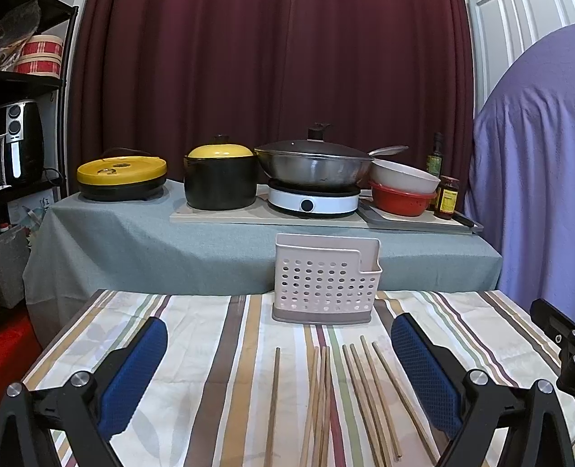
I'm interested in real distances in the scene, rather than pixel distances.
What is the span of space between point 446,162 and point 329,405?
988 mm

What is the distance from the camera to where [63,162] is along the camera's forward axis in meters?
0.80

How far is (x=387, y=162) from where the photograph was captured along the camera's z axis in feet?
2.82

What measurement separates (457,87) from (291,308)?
1031 mm

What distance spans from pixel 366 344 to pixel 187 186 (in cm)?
60.0

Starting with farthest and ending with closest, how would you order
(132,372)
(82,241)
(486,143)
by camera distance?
(486,143) > (82,241) > (132,372)

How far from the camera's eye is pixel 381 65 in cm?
93.7

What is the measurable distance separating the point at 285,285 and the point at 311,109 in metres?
0.79

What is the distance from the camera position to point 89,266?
611mm

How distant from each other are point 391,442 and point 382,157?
3.380ft

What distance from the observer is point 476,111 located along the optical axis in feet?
2.95

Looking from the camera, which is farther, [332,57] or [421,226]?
[332,57]

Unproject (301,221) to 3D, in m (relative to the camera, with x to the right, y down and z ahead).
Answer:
(0.034, -0.030, 0.687)

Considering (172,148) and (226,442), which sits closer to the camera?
(226,442)

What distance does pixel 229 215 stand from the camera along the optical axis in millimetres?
695

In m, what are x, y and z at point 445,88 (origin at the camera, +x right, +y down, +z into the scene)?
(0.627, -0.574, 0.850)

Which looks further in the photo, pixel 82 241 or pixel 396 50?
pixel 396 50

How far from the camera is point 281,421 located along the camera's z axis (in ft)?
0.91

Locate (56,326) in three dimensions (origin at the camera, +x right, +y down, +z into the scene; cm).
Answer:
(-69.9, 27.8, 58.5)

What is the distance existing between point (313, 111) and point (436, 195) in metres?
0.56

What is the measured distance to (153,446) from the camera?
0.699ft

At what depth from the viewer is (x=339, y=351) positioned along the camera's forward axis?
0.41 m

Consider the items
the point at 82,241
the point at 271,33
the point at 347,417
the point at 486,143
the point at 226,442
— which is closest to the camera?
the point at 226,442
